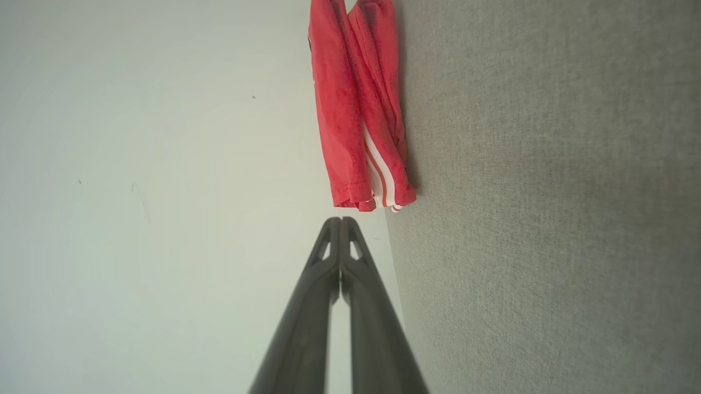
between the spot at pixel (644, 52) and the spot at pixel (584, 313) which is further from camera The spot at pixel (584, 313)
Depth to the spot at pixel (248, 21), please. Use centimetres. About 45.9 centimeters
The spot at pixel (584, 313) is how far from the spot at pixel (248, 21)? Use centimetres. About 56.9 centimeters
